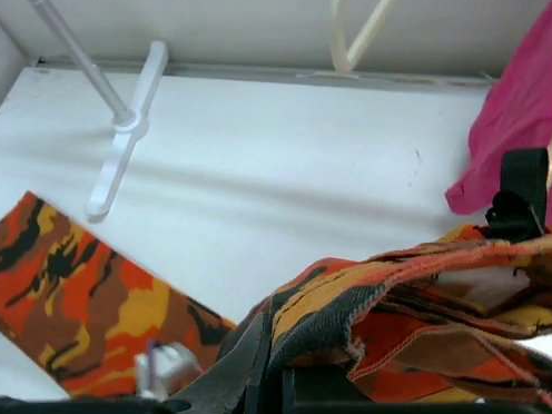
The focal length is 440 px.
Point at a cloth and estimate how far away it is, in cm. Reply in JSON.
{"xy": [81, 309], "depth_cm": 65.4}
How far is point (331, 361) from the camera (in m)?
0.098
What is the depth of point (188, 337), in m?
0.599
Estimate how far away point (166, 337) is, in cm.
60.7
